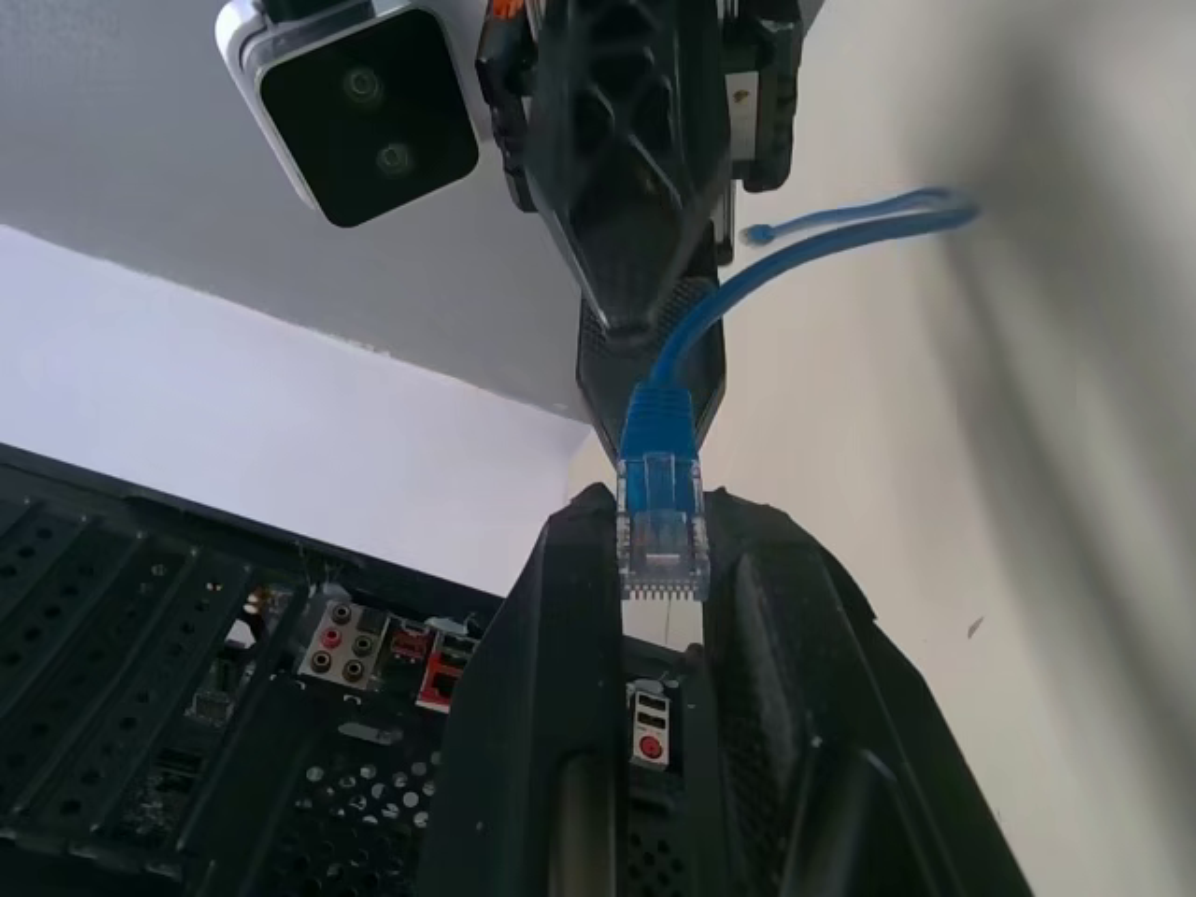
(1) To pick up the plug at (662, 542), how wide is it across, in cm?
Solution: 1.0 cm
